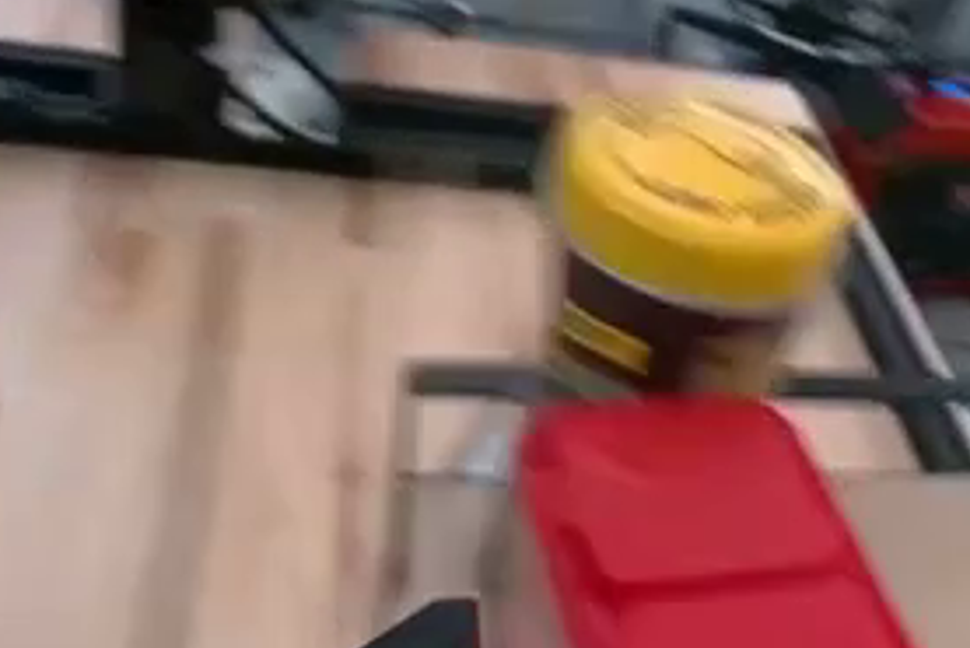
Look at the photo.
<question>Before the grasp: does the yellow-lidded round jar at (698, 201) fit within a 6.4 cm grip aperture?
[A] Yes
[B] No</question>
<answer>A</answer>
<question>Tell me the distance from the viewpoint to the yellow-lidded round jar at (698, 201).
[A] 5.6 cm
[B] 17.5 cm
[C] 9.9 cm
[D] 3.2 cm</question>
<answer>B</answer>
